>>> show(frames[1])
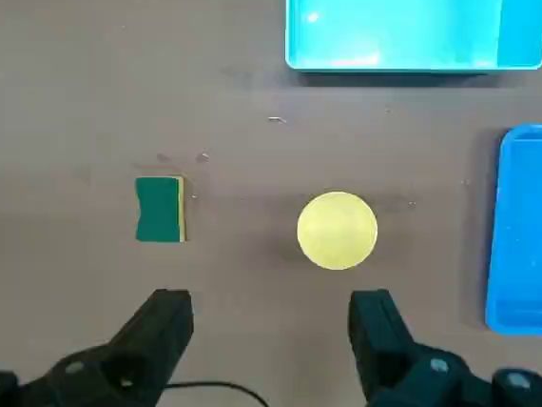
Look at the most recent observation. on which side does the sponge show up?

left

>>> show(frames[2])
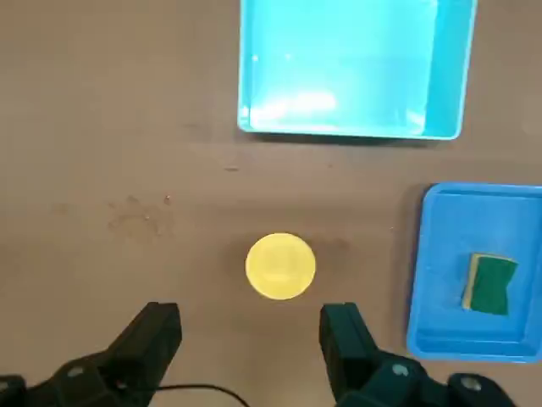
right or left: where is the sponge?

right

